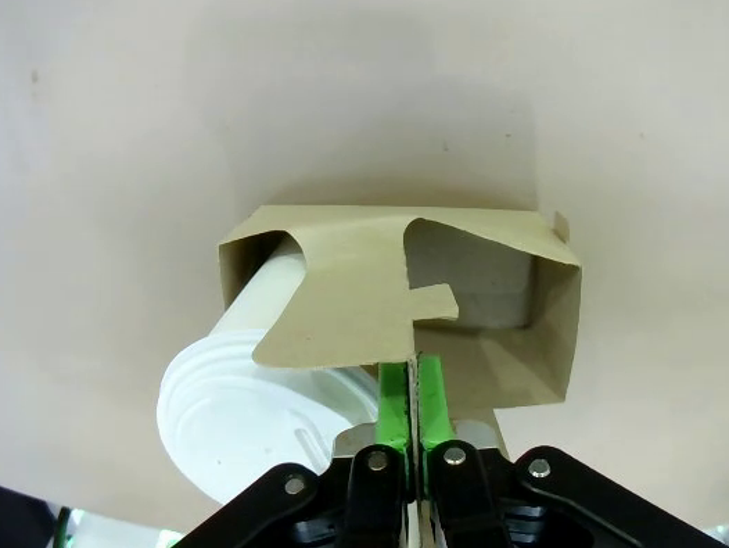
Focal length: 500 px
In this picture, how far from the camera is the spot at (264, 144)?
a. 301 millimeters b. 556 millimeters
a
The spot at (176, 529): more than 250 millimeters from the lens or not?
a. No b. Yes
b
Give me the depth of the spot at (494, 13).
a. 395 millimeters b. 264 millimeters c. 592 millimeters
b
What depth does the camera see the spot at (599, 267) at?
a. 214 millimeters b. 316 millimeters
b
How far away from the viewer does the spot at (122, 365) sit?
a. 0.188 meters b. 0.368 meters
b
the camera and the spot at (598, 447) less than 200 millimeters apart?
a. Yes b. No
b
